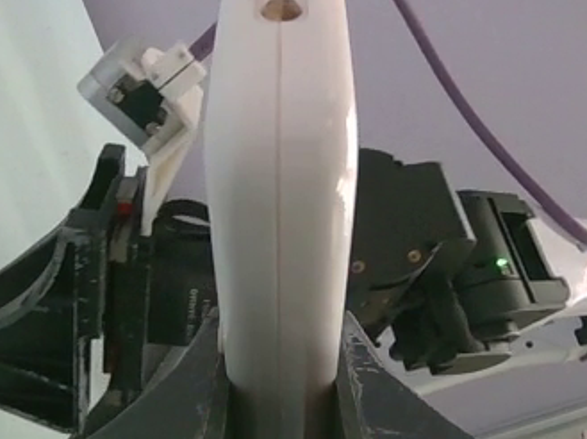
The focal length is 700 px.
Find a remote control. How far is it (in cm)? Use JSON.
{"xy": [282, 190], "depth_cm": 7.9}
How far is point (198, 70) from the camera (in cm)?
28.8
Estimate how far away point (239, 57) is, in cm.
8.3
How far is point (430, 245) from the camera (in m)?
0.268
